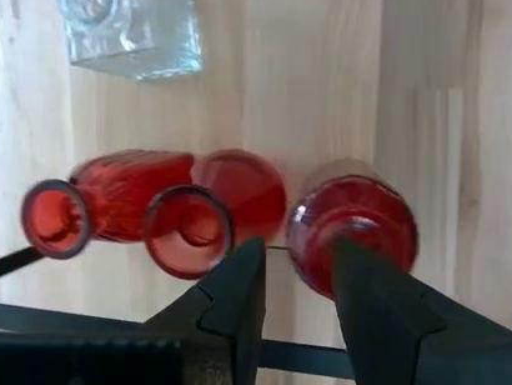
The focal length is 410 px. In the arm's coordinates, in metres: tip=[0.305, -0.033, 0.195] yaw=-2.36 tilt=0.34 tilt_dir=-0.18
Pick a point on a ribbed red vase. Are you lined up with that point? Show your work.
Ribbed red vase: at (210, 213)
Where the gripper would land: (317, 227)
Error right in the picture ≈ -0.050 m
Error up in the picture ≈ 0.001 m
Picture right, in the arm's axes = (cos(yaw), sin(yaw)) = (cos(-2.36), sin(-2.36)) = (-0.710, -0.704)
Picture up, in the arm's axes = (-sin(yaw), cos(yaw)) = (0.704, -0.710)
Move = error right · picture right + error up · picture up = -0.050 · (-0.710, -0.704) + 0.001 · (0.704, -0.710) = (0.036, 0.034) m
Goal = tip + move = (0.305, -0.033) + (0.036, 0.034) = (0.341, 0.001) m
Length of the move = √(0.036² + 0.034²) = 0.050 m
Lined up (within 0.02 m)? 0.050 ≥ 0.02, so no
